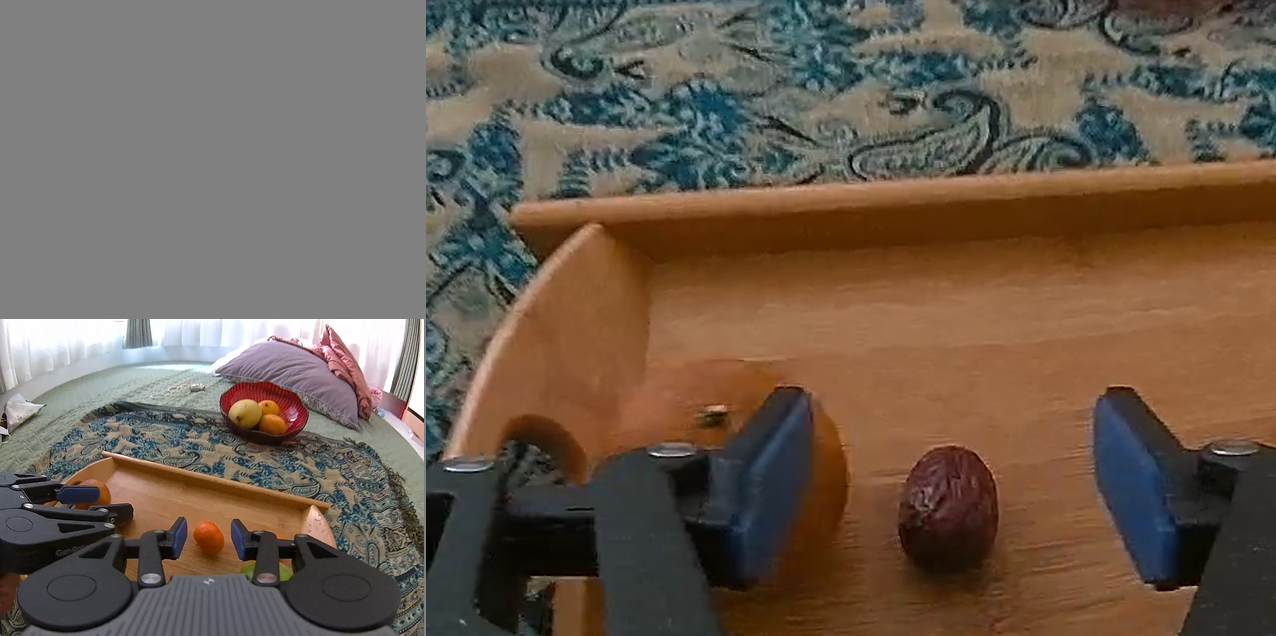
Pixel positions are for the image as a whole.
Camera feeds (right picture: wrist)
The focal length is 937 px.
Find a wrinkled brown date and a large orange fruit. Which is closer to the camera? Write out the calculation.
Wrinkled brown date: at (947, 507), depth ~ 19.4 cm
Large orange fruit: at (703, 412), depth ~ 17.4 cm
Comparison: 17.4 < 19.4
Closer: large orange fruit
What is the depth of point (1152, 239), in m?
0.289
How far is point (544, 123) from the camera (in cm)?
33.5
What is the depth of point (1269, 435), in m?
0.232
